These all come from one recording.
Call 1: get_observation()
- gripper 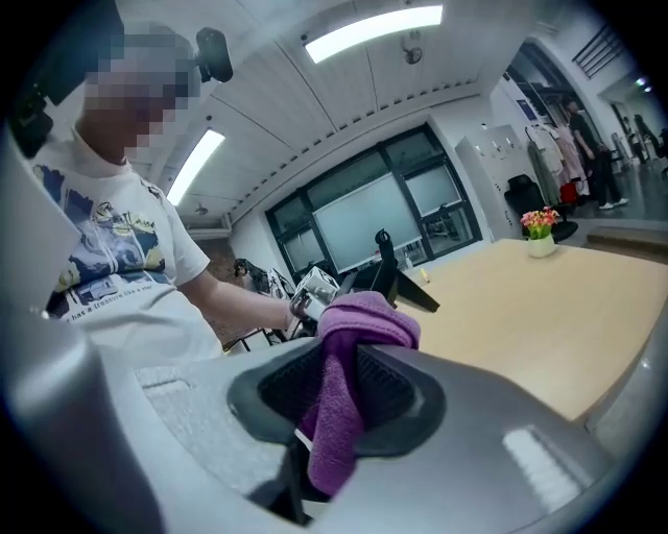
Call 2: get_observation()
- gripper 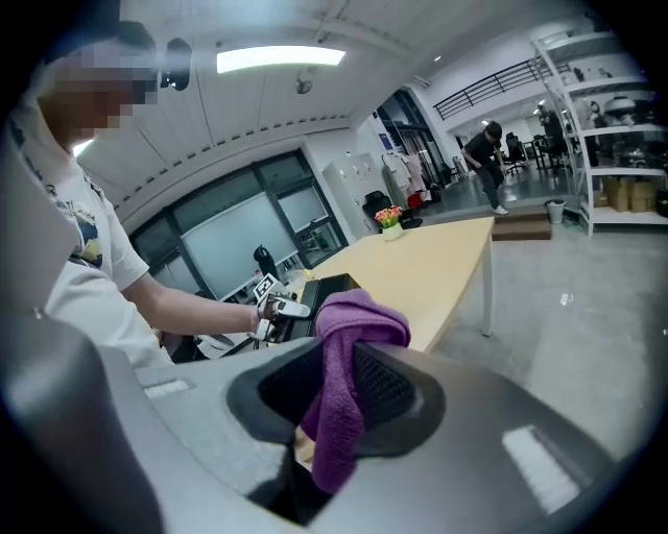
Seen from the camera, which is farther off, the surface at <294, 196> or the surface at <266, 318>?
surface at <294, 196>
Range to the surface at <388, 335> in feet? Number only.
0.3
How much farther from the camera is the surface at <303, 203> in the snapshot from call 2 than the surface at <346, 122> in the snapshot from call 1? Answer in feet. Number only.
2.8
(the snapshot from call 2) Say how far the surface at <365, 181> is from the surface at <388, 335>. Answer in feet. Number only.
8.8
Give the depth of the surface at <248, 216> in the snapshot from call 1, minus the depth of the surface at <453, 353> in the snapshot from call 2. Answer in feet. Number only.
6.7
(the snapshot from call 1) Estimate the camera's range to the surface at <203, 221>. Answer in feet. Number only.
8.4
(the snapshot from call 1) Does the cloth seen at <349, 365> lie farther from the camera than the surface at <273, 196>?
No.
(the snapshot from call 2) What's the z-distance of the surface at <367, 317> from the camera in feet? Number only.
0.3
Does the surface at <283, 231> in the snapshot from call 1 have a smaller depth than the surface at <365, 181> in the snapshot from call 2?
No.
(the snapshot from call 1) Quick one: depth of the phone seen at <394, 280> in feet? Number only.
0.6
